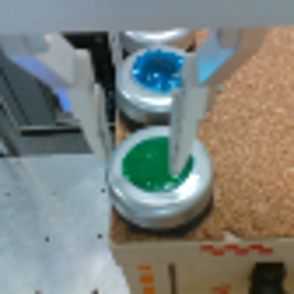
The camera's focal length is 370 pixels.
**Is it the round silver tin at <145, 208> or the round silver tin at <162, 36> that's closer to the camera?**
the round silver tin at <145, 208>

